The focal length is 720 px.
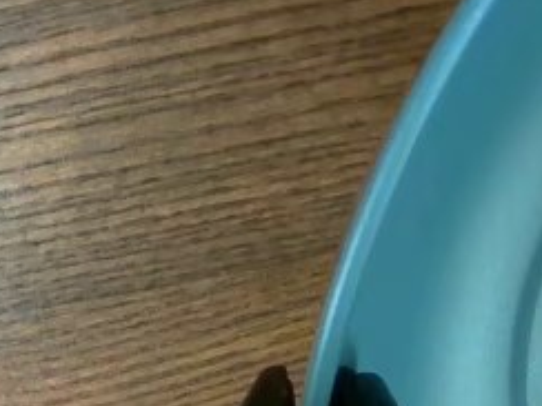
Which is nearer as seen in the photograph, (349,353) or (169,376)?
(349,353)

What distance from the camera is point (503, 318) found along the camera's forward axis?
0.105m

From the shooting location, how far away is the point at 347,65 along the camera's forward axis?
10.6 centimetres

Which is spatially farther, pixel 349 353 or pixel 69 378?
pixel 69 378

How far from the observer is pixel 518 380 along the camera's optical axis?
0.352ft

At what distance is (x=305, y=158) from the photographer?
0.110m

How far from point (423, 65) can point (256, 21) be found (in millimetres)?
25

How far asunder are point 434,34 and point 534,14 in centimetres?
1.7

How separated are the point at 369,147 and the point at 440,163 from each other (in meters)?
0.016

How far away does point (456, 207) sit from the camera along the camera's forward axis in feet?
0.323

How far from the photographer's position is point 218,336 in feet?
0.387

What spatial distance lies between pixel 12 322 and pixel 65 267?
12 mm

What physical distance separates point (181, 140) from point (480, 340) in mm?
53

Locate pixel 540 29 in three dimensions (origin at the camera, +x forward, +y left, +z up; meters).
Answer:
(0.093, -0.037, 0.023)

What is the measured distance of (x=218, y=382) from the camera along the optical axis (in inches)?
4.73

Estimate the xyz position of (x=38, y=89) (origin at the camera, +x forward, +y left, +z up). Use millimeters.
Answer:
(107, 33, 17)

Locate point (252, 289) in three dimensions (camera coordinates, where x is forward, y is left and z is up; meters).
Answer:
(0.116, 0.003, -0.013)

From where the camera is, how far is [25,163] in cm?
11.0

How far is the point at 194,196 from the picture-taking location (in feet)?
0.366

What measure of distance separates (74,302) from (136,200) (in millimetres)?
19
